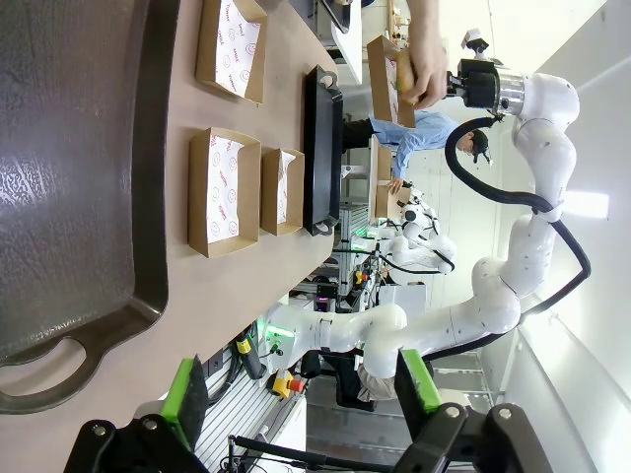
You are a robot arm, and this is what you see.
camera to the spot at x=89, y=209 distance pls
(A) 15.2 centimetres (B) 9.4 centimetres (C) 24.6 centimetres
(C) 24.6 centimetres
what depth is the spot at x=119, y=224 at
(A) 17.4 centimetres (B) 10.8 centimetres (C) 45.5 centimetres (D) 28.2 centimetres
(D) 28.2 centimetres
How far is it from the spot at x=89, y=209 over to the spot at x=450, y=43?
(A) 124.8 centimetres (B) 63.5 centimetres (C) 245.2 centimetres (D) 481.6 centimetres
(D) 481.6 centimetres
Please estimate how far the spot at x=550, y=33 lies from the spot at x=316, y=406.
(A) 291.2 centimetres (B) 539.6 centimetres
(B) 539.6 centimetres
